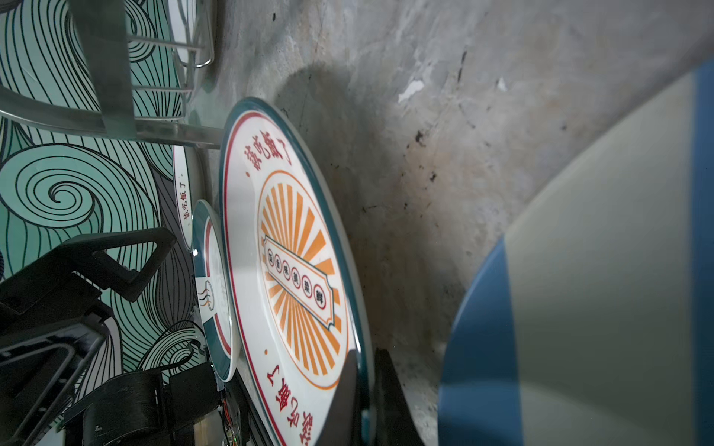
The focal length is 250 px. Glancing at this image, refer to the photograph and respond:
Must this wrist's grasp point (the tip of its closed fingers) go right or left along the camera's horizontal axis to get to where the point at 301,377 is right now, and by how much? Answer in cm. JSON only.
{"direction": "left", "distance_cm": 4.2}

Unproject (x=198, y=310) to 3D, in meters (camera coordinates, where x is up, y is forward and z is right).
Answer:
(-0.194, 0.567, -0.384)

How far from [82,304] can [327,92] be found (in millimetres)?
259

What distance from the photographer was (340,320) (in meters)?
0.120

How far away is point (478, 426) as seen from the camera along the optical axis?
0.235ft

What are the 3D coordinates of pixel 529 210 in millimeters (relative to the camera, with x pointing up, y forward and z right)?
(2, 63, 41)

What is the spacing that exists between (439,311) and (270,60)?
0.184m

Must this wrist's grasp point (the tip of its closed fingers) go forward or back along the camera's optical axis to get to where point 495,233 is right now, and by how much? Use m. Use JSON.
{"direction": "back", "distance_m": 0.022}

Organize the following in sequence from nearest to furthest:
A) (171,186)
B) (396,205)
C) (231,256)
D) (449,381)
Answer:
(449,381), (396,205), (231,256), (171,186)

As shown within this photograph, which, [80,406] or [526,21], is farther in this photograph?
[80,406]

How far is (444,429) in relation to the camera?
0.253 feet

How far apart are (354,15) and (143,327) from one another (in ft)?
2.405

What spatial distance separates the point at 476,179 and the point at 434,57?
0.040 metres

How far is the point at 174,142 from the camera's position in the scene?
0.565ft

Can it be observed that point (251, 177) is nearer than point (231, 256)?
Yes

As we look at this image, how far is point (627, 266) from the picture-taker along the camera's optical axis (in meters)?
0.053

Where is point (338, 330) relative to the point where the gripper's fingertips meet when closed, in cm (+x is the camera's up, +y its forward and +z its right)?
(-0.1, 2.9, -1.3)

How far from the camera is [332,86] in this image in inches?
4.86

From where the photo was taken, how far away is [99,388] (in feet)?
0.954

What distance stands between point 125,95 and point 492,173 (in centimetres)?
15.1

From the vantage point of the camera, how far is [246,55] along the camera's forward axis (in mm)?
206

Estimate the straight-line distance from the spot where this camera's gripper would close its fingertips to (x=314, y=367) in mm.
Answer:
69

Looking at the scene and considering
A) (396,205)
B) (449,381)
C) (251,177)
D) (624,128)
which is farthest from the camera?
(251,177)

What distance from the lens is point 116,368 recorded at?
0.539 meters

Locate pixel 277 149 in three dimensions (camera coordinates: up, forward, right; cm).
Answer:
(3.4, 13.0, -4.6)

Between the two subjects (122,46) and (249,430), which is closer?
(122,46)

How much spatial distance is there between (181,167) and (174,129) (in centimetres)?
36.7
